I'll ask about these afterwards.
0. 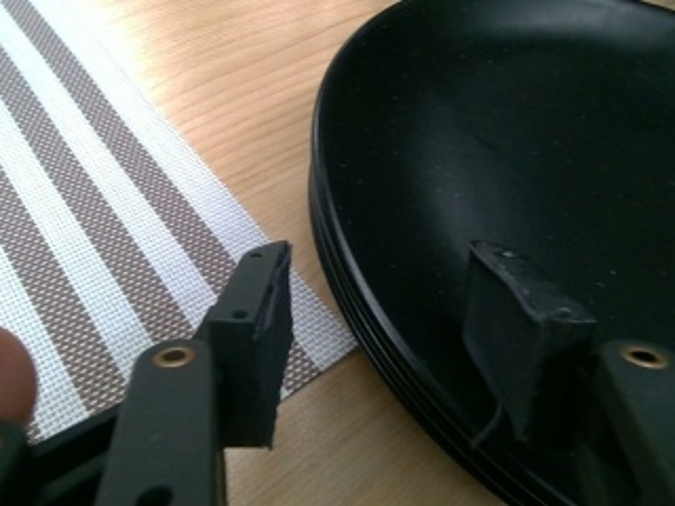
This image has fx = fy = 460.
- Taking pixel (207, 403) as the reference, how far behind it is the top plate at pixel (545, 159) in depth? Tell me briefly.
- 0.116 m behind.
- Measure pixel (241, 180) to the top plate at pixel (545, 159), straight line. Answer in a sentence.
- It comes to 0.116 m.
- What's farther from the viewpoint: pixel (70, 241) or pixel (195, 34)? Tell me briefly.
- Farther: pixel (195, 34)
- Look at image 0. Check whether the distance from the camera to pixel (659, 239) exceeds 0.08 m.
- Yes
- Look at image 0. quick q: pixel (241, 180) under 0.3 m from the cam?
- Yes
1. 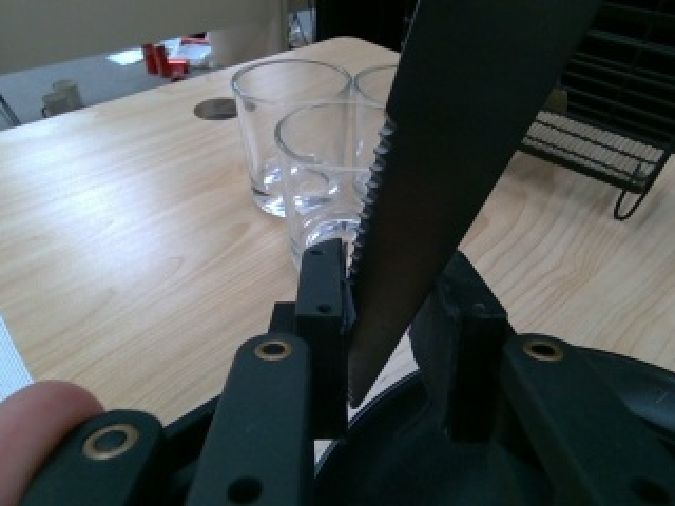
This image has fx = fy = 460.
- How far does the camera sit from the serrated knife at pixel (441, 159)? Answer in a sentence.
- The camera is 0.069 m from the serrated knife at pixel (441, 159).
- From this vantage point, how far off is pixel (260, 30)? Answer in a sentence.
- Pixel (260, 30) sits about 1.925 m away.
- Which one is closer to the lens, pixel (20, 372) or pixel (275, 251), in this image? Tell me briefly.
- Going with pixel (20, 372).
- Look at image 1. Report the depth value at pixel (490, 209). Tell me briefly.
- Close to 0.327 m.
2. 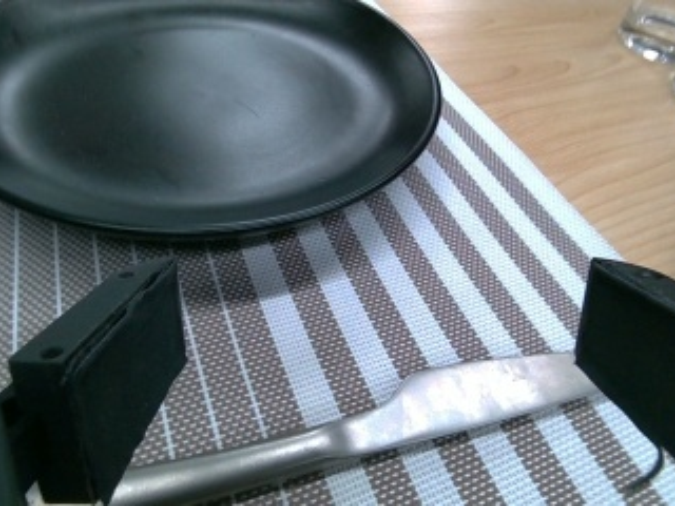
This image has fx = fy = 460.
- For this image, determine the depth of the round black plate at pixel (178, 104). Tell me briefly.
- 0.215 m from the camera.
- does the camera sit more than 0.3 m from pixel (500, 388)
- No
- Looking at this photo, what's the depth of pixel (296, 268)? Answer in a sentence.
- Pixel (296, 268) sits about 0.171 m away.
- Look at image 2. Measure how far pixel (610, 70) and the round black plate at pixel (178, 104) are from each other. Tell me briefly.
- Around 0.278 m.
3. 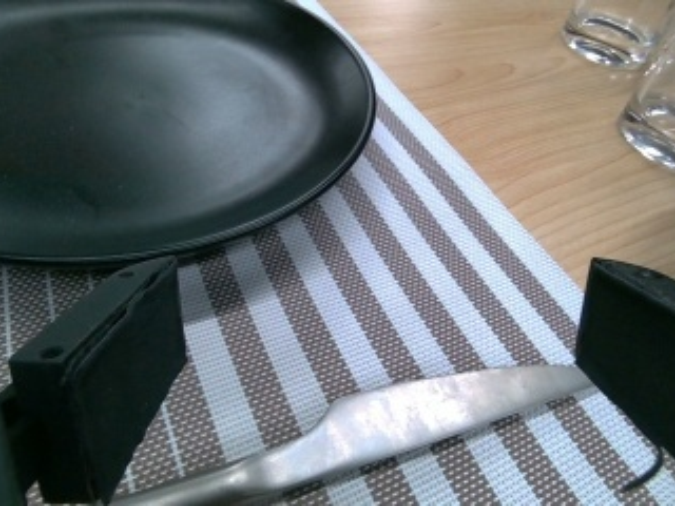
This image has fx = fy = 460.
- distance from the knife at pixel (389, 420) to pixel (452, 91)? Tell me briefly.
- Looks like 0.207 m.
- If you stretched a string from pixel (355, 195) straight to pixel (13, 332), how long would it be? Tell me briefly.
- Looks like 0.136 m.
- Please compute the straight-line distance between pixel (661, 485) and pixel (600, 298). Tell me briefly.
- Looks like 0.097 m.
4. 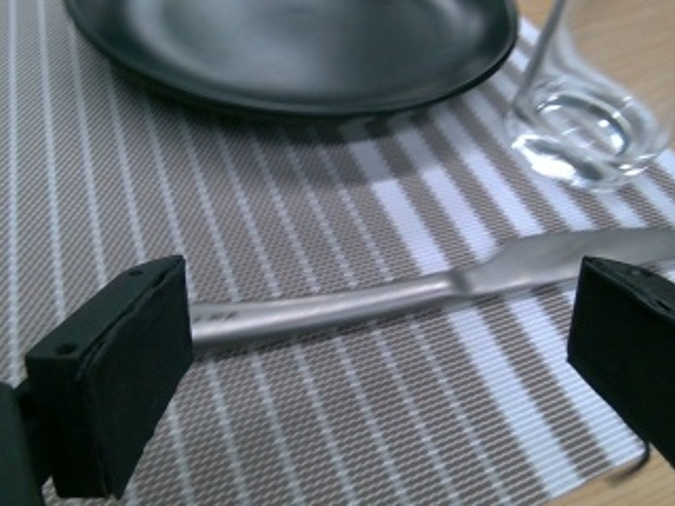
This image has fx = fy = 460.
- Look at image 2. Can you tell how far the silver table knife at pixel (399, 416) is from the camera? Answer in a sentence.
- The camera is 0.136 m from the silver table knife at pixel (399, 416).
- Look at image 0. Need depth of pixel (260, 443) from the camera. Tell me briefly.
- Somewhere near 0.075 m.
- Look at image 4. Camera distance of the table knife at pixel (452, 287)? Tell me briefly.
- Close to 0.155 m.
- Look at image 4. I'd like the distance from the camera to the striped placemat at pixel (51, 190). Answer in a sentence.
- It's 0.165 m away.
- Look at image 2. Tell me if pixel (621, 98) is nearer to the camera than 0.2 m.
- No
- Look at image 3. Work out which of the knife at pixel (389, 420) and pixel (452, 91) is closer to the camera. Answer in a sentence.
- Pretty sure it's the knife at pixel (389, 420).
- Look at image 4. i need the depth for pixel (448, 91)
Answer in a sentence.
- It's about 0.178 m away.
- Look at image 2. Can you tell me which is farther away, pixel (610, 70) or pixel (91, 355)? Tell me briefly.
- Looks like pixel (610, 70).
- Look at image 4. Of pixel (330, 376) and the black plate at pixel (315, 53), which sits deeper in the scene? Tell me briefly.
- Looks like the black plate at pixel (315, 53).
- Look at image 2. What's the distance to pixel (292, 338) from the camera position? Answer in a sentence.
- Pixel (292, 338) sits about 0.153 m away.
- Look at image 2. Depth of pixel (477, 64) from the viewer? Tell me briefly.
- 0.288 m or so.
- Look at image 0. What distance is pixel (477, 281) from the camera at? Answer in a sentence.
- That's 0.090 m.
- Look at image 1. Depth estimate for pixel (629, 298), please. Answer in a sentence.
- The camera is 0.267 m from pixel (629, 298).
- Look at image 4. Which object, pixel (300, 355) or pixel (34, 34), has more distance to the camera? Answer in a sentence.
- It's pixel (34, 34).
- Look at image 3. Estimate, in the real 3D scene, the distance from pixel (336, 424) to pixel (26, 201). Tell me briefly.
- Approximately 0.137 m.
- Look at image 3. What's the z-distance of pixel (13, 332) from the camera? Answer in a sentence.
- It's roughly 0.144 m from the lens.
